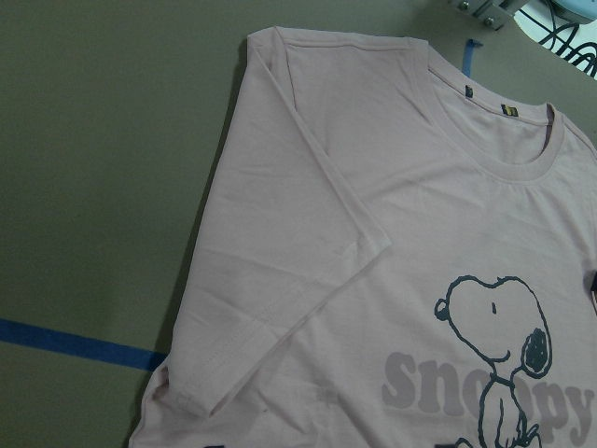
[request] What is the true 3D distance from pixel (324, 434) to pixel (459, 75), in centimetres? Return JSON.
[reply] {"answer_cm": 33.1}
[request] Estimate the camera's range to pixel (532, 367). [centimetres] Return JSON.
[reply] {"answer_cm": 34.7}
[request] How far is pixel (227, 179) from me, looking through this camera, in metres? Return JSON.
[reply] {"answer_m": 0.280}
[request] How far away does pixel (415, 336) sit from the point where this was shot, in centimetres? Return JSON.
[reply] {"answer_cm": 30.8}
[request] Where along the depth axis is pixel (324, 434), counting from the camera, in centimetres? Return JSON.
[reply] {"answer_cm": 26.1}
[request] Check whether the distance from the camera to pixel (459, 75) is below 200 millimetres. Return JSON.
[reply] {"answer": false}
